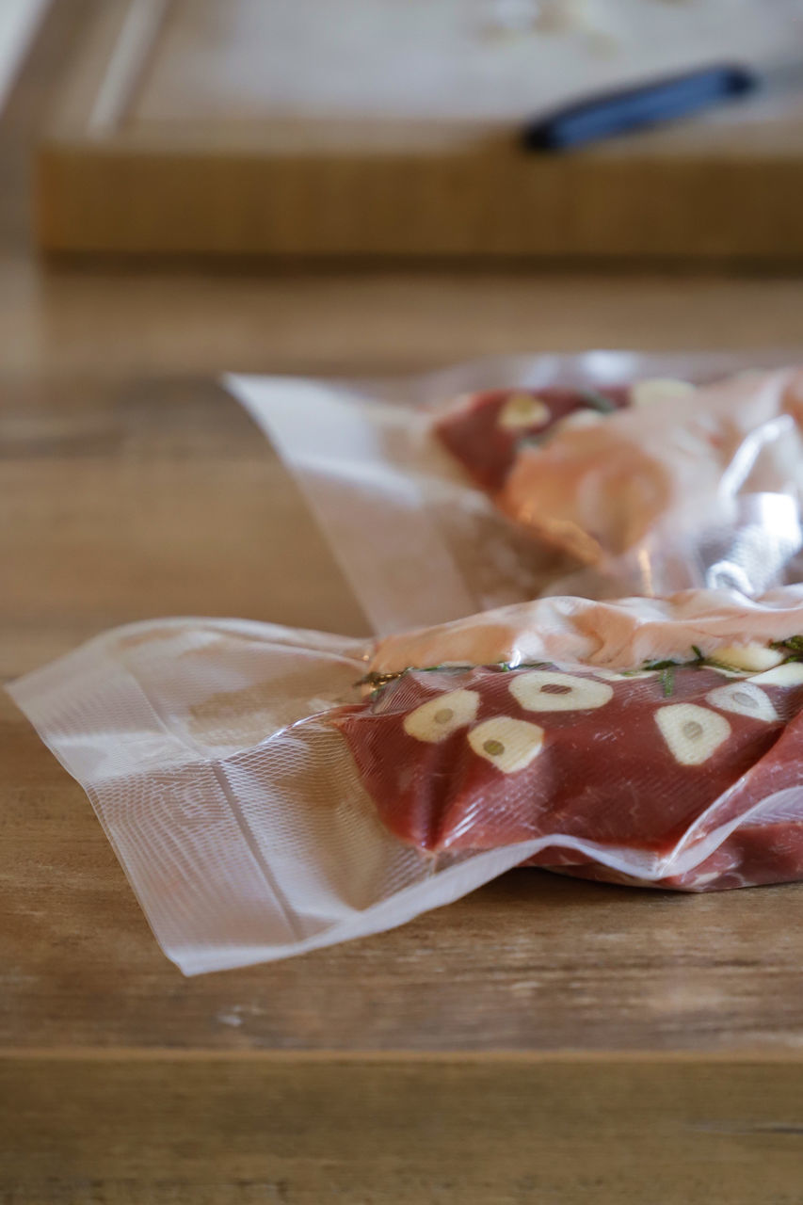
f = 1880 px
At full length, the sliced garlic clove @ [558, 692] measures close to 0.022 m.
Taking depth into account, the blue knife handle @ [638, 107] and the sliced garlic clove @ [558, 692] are 0.347 m apart.
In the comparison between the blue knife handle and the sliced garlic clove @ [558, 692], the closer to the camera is the sliced garlic clove.
